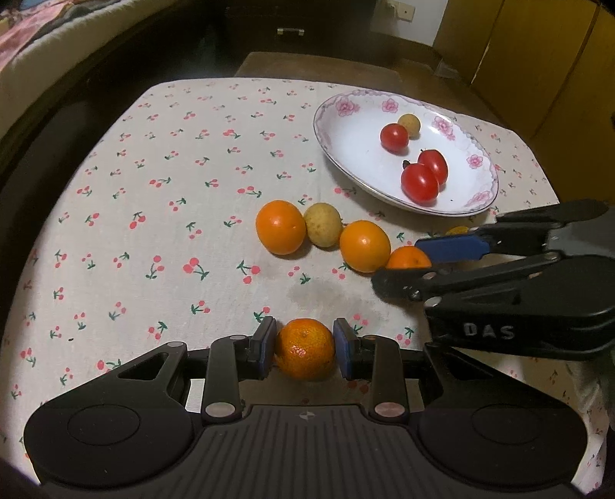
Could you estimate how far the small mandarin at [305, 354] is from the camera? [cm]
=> 13.9
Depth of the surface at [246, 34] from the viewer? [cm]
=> 75.4
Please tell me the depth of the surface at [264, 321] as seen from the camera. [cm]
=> 14.4
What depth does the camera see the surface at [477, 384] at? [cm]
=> 6.4
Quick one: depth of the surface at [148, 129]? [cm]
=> 25.6
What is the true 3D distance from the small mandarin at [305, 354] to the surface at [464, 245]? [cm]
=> 11.8
